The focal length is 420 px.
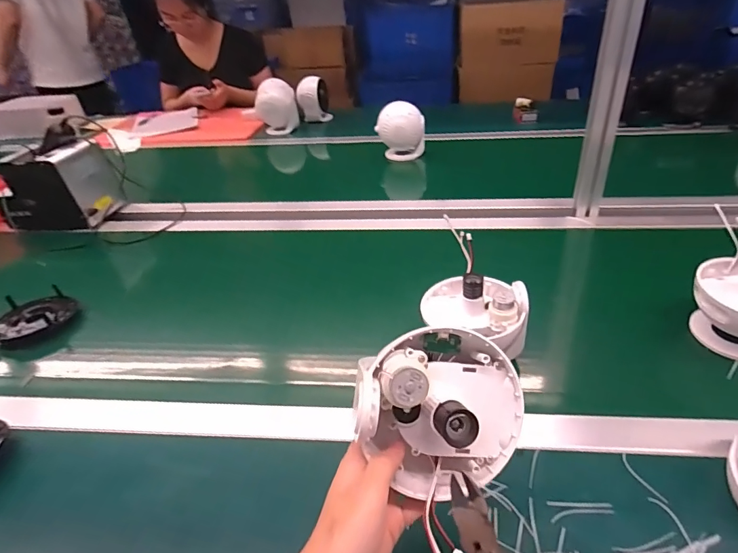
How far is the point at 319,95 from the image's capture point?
1.450 metres

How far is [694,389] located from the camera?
0.765 m

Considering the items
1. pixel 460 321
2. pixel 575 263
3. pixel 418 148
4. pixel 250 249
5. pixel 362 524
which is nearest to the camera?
pixel 362 524

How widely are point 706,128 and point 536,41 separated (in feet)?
4.875

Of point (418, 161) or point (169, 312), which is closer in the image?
point (169, 312)

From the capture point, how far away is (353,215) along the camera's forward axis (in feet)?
3.105

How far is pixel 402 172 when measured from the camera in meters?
1.135

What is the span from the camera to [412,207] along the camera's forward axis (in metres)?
0.925

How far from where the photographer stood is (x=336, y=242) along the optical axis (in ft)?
3.175

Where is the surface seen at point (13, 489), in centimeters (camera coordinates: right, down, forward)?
(-34.1, 20.8, 45.4)

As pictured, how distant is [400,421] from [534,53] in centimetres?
263.3

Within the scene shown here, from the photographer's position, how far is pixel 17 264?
95.9cm

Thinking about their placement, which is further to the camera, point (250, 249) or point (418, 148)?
point (418, 148)

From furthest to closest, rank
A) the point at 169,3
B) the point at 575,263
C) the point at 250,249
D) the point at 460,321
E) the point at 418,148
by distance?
the point at 169,3 > the point at 418,148 > the point at 250,249 > the point at 575,263 > the point at 460,321

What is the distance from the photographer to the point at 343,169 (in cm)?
157.2

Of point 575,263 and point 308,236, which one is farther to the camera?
point 308,236

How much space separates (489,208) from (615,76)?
335 millimetres

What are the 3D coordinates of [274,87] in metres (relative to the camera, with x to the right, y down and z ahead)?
(-0.290, -0.600, 1.373)

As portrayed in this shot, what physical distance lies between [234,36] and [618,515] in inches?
81.78

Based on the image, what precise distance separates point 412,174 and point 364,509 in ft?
3.262

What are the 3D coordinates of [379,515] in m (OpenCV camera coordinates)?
(0.007, 0.140, 0.247)

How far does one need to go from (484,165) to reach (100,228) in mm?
905

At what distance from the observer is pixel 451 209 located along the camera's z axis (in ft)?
2.986
